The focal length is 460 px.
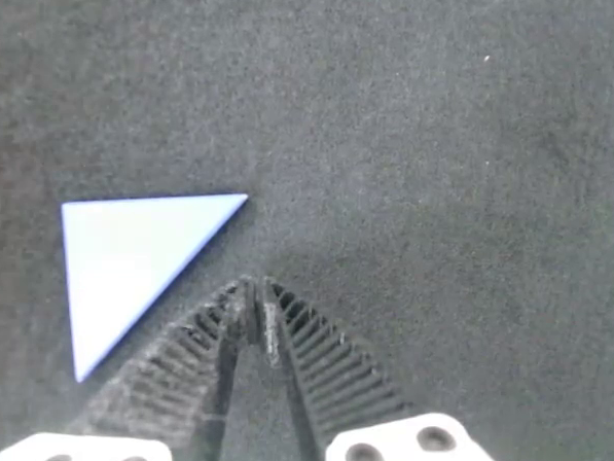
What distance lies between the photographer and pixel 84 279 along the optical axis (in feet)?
0.418

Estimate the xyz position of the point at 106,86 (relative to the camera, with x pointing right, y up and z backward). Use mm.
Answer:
(-56, 40, -132)

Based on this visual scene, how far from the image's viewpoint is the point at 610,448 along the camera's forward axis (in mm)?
159

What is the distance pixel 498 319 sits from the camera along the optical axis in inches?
5.96

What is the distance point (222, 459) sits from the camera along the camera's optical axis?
14.0 centimetres

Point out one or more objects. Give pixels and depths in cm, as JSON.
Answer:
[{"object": "light-blue triangle", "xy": [125, 269], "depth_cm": 12.8}]

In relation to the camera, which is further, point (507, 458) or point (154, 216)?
point (507, 458)

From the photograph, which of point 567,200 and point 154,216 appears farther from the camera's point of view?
point 567,200

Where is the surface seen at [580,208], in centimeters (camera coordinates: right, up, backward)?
(9.1, 0.7, -15.4)

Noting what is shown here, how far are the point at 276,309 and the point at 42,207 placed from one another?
7.3cm

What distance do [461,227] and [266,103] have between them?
0.237 feet

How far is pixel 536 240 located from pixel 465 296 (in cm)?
3.0

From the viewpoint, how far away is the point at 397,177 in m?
0.145

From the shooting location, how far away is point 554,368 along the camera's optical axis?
0.155 meters

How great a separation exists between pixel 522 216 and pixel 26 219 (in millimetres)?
150

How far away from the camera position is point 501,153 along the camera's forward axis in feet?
0.489

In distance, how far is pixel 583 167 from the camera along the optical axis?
0.502 feet
